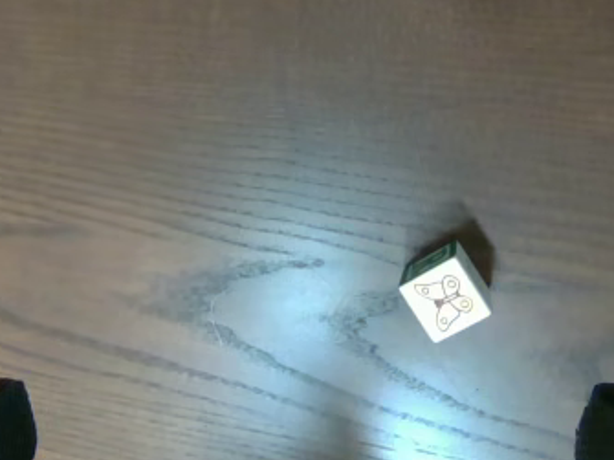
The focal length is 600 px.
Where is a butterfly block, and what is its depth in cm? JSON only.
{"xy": [444, 286], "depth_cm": 26.1}
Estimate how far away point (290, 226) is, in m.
0.306
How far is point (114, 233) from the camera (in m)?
0.332
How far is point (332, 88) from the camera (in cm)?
28.7
